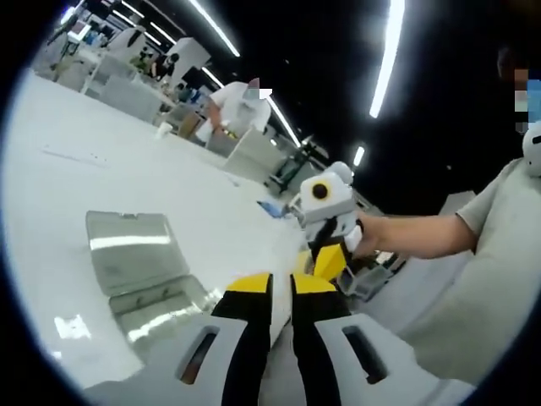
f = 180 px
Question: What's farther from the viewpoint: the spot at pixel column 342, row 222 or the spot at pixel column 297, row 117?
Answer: The spot at pixel column 297, row 117

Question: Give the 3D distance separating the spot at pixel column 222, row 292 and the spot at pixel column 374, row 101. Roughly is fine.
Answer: 2.68 metres

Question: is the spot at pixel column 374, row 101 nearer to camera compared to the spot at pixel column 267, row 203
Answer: No

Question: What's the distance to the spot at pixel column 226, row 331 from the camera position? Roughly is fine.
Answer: 0.05 metres

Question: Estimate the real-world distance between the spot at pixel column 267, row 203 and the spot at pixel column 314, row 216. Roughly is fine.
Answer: 1.01 metres

